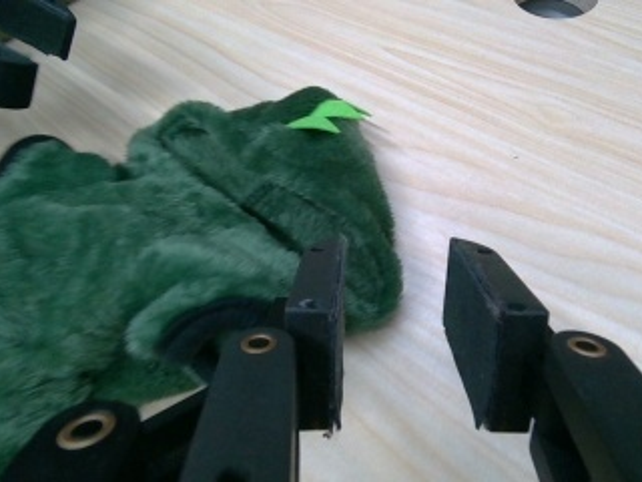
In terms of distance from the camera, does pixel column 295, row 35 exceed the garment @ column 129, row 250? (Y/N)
Y
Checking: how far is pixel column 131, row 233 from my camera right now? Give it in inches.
6 in
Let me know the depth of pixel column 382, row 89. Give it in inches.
9 in
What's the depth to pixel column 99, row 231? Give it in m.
0.15 m
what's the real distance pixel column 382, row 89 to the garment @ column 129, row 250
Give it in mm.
157 mm
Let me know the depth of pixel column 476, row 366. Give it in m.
0.08 m
